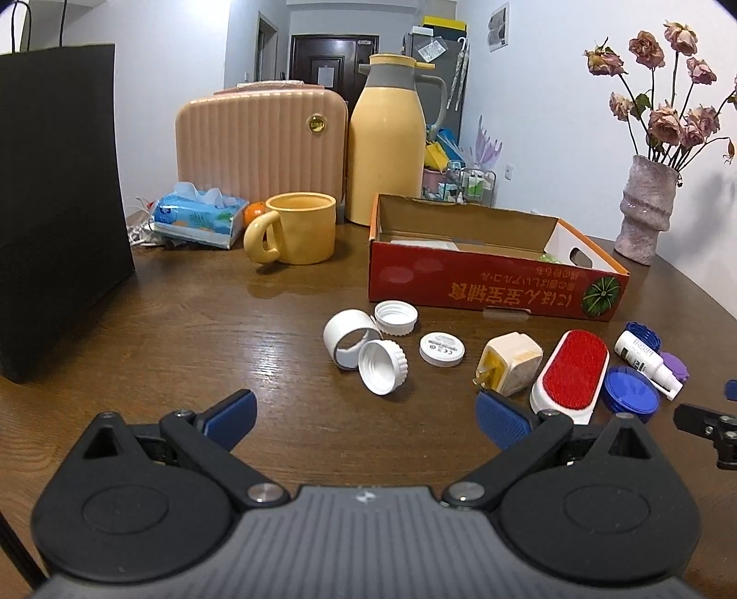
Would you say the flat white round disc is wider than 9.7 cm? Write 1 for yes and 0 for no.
0

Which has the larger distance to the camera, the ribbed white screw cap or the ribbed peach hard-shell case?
the ribbed peach hard-shell case

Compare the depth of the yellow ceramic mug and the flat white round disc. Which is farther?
the yellow ceramic mug

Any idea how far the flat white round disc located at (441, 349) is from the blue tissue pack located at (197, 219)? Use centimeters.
38.1 cm

